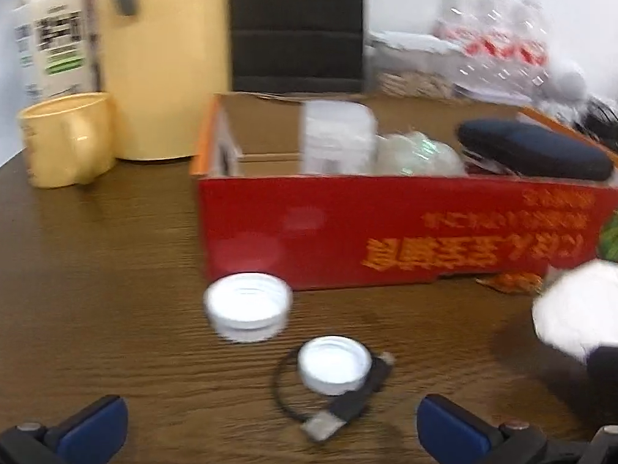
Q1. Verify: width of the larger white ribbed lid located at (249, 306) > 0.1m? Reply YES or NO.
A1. NO

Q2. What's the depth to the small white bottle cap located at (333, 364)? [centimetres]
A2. Approximately 19.6cm

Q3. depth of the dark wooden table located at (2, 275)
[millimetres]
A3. Approximately 281mm

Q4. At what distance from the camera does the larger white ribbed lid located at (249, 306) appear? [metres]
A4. Approximately 0.222m

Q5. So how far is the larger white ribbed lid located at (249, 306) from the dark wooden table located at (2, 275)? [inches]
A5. Approximately 7.5in

